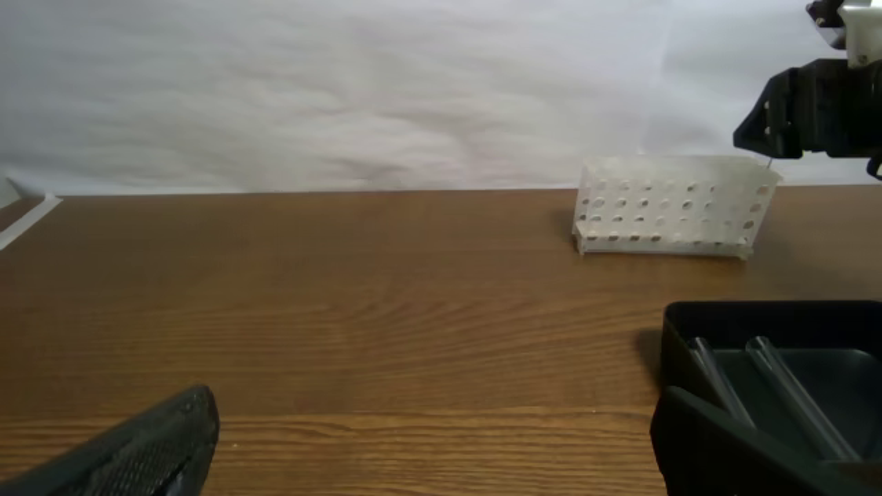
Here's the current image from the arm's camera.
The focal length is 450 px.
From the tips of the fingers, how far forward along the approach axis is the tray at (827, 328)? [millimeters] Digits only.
213
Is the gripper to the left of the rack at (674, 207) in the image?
yes
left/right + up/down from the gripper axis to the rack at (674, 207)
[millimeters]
236 right and 87 down
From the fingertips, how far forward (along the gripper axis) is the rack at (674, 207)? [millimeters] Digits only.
359
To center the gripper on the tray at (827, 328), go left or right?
right
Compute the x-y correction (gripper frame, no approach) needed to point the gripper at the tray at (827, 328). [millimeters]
295 right and 129 down
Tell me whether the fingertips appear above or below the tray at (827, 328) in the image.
below
